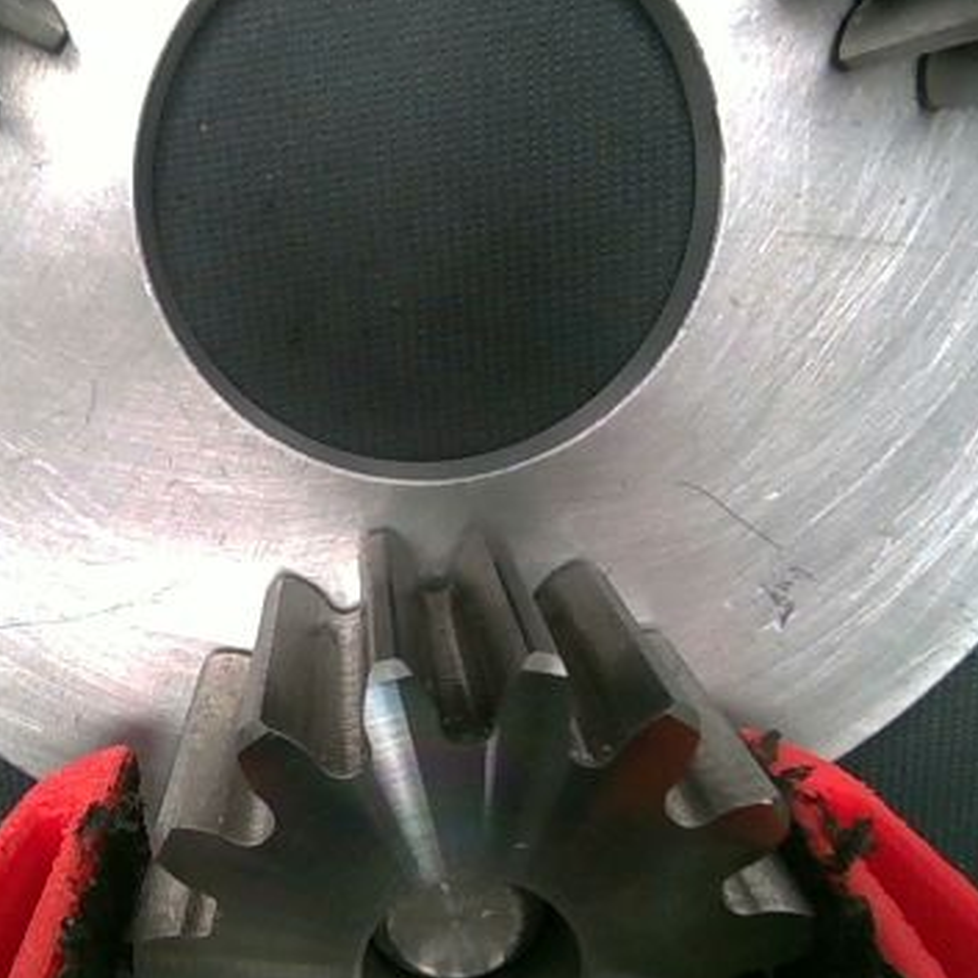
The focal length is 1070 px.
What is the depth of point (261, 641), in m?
0.09
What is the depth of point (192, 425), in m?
0.10
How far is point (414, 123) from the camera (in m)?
0.10
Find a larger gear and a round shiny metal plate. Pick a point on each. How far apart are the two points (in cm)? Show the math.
Larger gear: pixel (480, 899), depth: about 8.1 cm
Round shiny metal plate: pixel (904, 378), depth: about 9.5 cm
Difference in the image plane: about 5.8 cm
Depth difference = 9.5 - 8.1 = 1.4 cm
Straight-line distance = sqrt(difference in the image plane^2 + depth difference^2) = sqrt(5.8^2 + 1.4^2) = 6.0 cm
